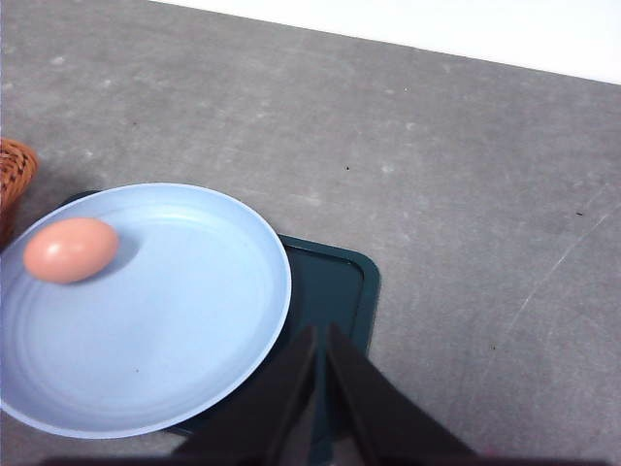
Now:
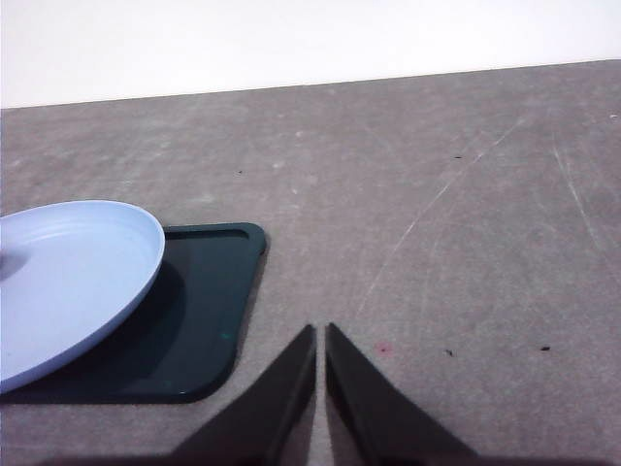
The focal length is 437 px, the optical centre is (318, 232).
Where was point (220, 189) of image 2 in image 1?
[328, 189]
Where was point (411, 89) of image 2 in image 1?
[534, 91]
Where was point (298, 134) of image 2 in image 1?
[408, 127]
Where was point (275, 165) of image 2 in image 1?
[384, 169]
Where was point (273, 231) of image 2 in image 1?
[383, 267]
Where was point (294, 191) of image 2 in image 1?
[405, 214]
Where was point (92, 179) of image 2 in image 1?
[192, 133]
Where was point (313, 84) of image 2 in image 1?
[426, 50]
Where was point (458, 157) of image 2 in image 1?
[580, 214]
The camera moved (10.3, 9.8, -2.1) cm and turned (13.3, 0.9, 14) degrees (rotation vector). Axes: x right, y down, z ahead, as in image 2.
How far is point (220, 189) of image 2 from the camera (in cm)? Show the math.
Match in image 1: (328, 189)
Lens distortion: small
Corrected for the turn = (328, 189) rotated by (-13.3, -0.9, -14) degrees = (323, 290)
Shift in x = 323 - 220 = 103 px
Pixels from centre = 323 - 318 = 5 px
Depth = (focal length * move right - pixels from centre * move ahead) / shift = (437 * 10.3 - 5 * (-2.1)) / 103 = (4501.1 - (-10.5)) / 103 = 4511.6 / 103 = 43.8 cm
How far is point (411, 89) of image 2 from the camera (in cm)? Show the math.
Match in image 1: (534, 91)
Lens distortion: small
Corrected for the turn = (534, 91) rotated by (-13.3, -0.9, -14) degrees = (488, 153)
Shift in x = 488 - 411 = 77 px
Pixels from centre = 488 - 318 = 170 px
Depth = (focal length * move right - pixels from centre * move ahead) / shift = (437 * 10.3 - 170 * (-2.1)) / 77 = (4501.1 - (-357)) / 77 = 4858.1 / 77 = 63.1 cm
